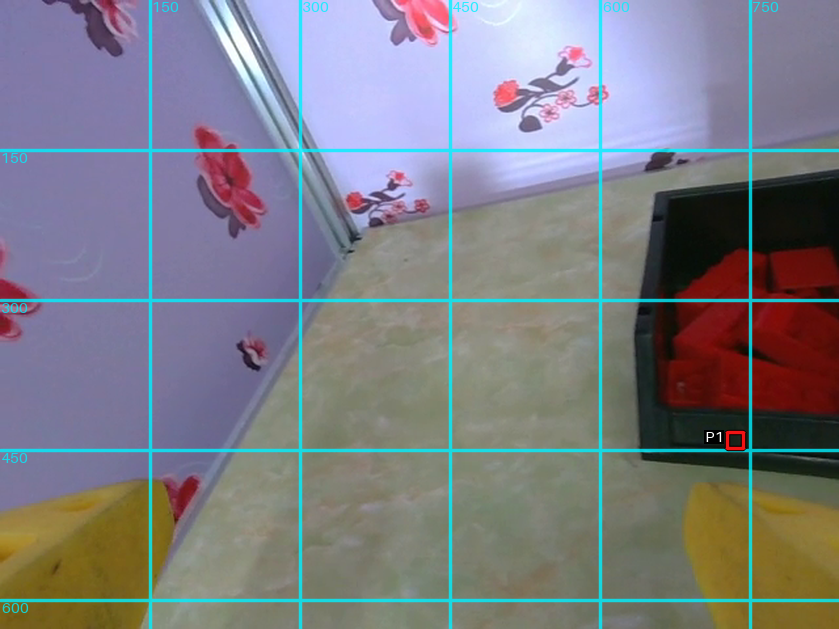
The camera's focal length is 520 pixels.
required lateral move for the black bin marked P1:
right
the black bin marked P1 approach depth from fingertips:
11.9 cm
